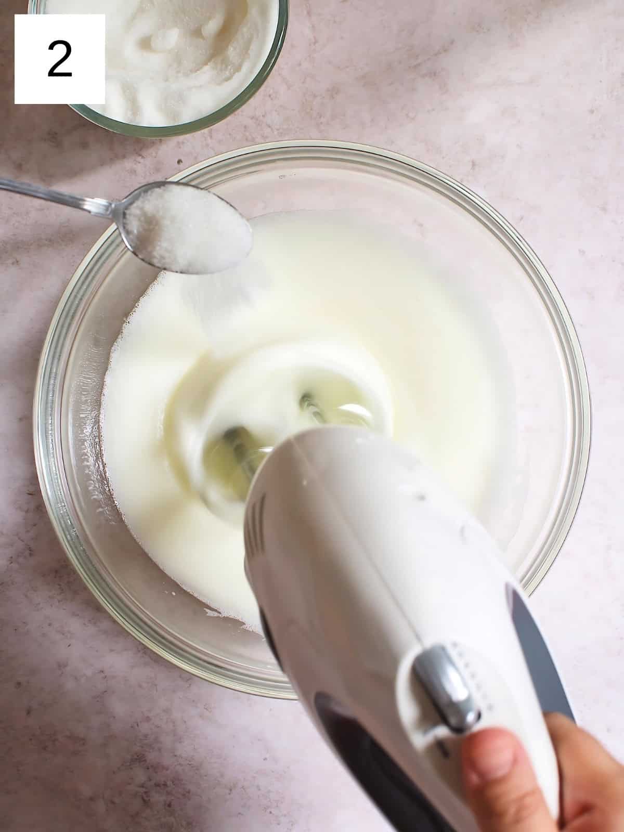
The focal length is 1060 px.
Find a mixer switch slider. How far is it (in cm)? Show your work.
Location: (447, 688)
Opposite edges: (425, 650), (469, 730)
Span in the image = √((469 - 425)² + (730 - 650)²) = 91 px
Physical span ≈ 2.8 cm
Depth = focal length × physical span / span in the image = 1060 × 2.8 / 91 = 32.6 cm
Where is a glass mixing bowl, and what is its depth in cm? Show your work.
Location: (450, 249)
Opposite edges: (47, 503), (550, 278)
Span in the image = √((550 - 47)² + (503 - 278)²) = 551 px
Physical span ≈ 25.0 cm
Depth = focal length × physical span / span in the image = 1060 × 25.0 / 551 = 48.1 cm
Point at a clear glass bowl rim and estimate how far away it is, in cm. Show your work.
Location: (87, 286)
Opposite edges: (46, 498), (541, 265)
Span in the image = √((541 - 46)² + (498 - 265)²) = 547 px
Physical span ≈ 24.4 cm
Depth = focal length × physical span / span in the image = 1060 × 24.4 / 547 = 47.3 cm
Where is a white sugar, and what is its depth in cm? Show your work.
Location: (187, 230)
Opposite edges: (124, 216), (250, 245)
Span in the image = √((250 - 124)² + (245 - 216)²) = 129 px
Physical span ≈ 5.3 cm
Depth = focal length × physical span / span in the image = 1060 × 5.3 / 129 = 43.6 cm
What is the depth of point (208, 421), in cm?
46.7
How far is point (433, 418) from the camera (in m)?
0.48
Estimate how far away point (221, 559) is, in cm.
48.0
